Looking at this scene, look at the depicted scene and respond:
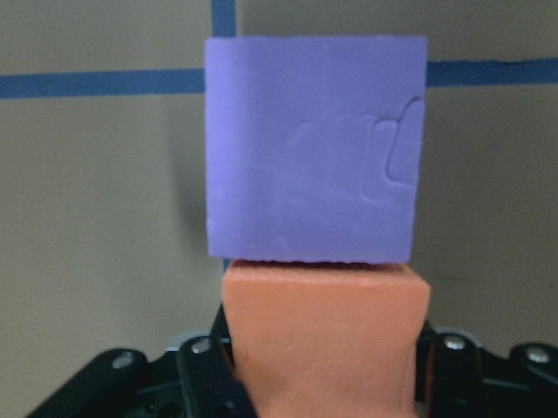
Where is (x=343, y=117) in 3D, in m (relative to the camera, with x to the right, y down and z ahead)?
(0.015, -0.024, 0.108)

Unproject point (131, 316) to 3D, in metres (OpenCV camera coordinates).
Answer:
(-0.072, 0.051, 0.189)

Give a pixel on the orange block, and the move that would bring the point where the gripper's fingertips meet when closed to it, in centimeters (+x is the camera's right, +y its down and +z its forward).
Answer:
(328,340), offset (0.1, -0.1, -4.3)

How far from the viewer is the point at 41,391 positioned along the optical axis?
20.0cm

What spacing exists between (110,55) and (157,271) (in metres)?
0.094

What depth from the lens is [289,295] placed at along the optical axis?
0.377 feet

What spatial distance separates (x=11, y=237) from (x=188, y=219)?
0.273 ft

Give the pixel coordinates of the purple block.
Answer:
[314, 148]

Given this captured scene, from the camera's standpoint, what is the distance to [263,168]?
111 millimetres

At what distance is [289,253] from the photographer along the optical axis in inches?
4.56

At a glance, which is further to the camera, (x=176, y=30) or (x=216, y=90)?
(x=176, y=30)

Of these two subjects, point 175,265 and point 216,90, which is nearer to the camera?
point 216,90

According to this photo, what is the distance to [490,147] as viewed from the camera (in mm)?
165

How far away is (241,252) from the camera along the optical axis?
0.117m

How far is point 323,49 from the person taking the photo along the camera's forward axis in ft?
0.344

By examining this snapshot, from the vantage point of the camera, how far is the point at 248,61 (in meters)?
0.107

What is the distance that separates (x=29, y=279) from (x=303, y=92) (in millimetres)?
162

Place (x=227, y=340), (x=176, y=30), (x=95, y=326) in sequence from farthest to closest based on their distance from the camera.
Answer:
(x=95, y=326)
(x=176, y=30)
(x=227, y=340)

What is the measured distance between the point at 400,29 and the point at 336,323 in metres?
0.115
